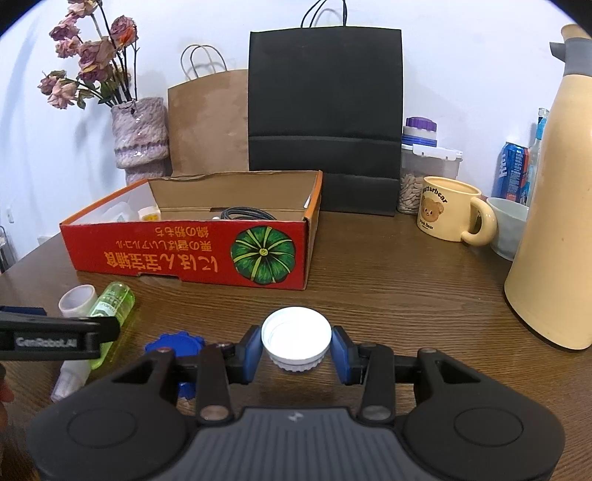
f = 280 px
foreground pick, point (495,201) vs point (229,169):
point (495,201)
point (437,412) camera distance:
0.052 m
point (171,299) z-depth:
0.248 m
